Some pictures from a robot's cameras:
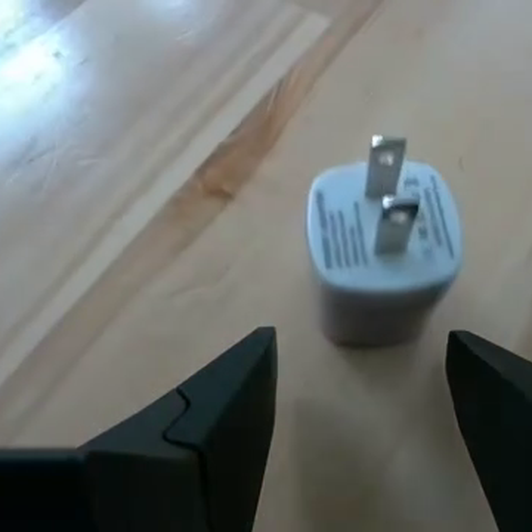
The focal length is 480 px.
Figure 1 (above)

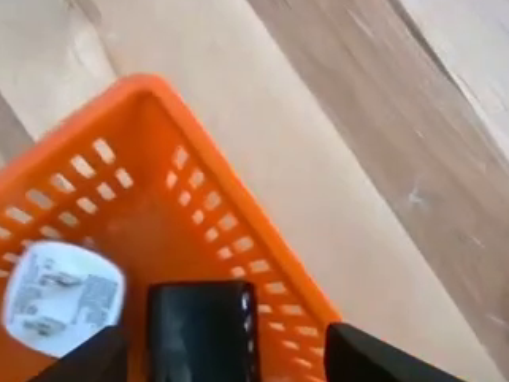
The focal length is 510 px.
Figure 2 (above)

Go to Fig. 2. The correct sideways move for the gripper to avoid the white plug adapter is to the right.
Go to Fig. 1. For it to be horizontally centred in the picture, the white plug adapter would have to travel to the left.
